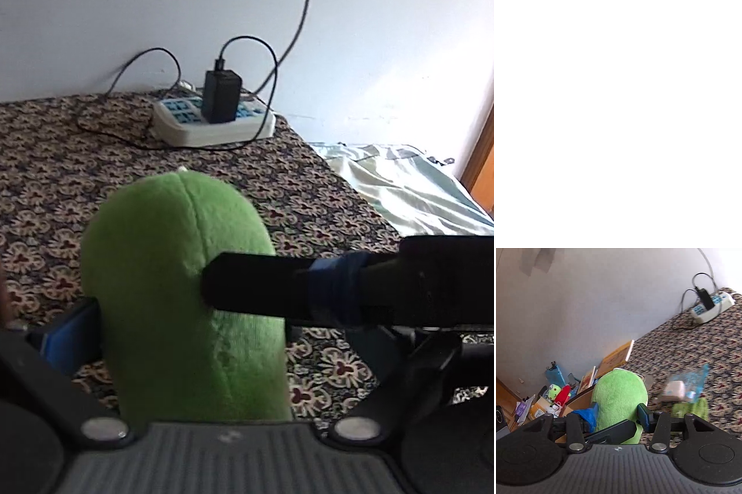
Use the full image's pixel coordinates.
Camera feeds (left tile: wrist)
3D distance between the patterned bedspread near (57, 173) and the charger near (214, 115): 22cm
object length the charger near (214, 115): 7cm
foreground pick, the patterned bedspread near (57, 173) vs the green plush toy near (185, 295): the green plush toy
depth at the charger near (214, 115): 57cm
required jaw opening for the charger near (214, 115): 5cm
